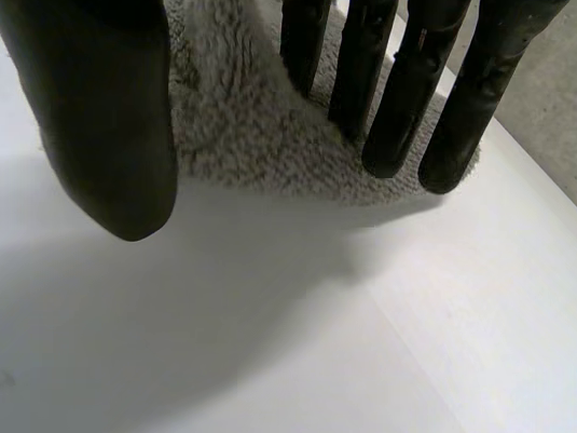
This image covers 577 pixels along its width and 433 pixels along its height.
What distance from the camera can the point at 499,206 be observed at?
0.341 meters

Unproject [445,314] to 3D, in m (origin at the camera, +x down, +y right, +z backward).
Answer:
(0.045, 0.072, -0.192)

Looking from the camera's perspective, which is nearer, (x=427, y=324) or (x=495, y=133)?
(x=427, y=324)

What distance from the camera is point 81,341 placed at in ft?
0.355

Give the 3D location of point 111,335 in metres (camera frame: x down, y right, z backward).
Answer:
(0.031, -0.046, -0.113)

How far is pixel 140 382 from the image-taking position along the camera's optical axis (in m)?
0.110

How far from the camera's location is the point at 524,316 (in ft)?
0.769

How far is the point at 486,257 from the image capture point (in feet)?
0.824

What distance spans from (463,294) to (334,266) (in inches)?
3.21

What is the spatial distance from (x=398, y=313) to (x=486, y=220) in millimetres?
160

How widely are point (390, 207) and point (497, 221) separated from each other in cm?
13.5

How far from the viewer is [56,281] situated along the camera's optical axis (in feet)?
0.372

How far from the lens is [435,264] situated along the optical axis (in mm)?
212

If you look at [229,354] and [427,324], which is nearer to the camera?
[229,354]

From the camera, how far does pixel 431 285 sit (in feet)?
0.654

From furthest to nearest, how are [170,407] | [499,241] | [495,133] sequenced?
1. [495,133]
2. [499,241]
3. [170,407]

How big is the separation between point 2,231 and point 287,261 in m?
0.088

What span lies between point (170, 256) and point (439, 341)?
4.61 inches

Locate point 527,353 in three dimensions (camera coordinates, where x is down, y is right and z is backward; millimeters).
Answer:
(70, 123, -213)

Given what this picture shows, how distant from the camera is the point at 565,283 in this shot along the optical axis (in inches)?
12.67

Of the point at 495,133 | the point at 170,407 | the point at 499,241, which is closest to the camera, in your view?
the point at 170,407

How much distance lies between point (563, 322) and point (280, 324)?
0.222 m

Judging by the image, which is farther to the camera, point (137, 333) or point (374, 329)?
point (374, 329)
